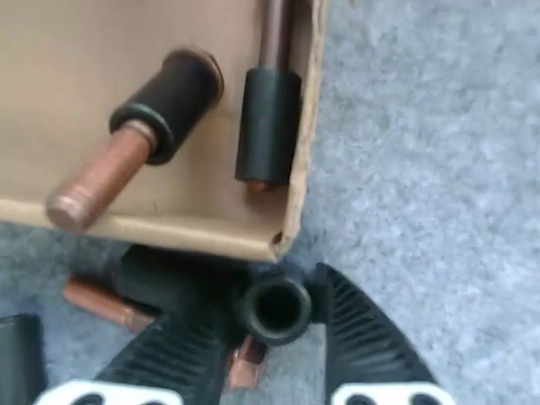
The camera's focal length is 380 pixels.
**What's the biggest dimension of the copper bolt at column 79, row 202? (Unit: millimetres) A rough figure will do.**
~31 mm

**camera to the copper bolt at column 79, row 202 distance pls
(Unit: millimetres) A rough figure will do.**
~76 mm

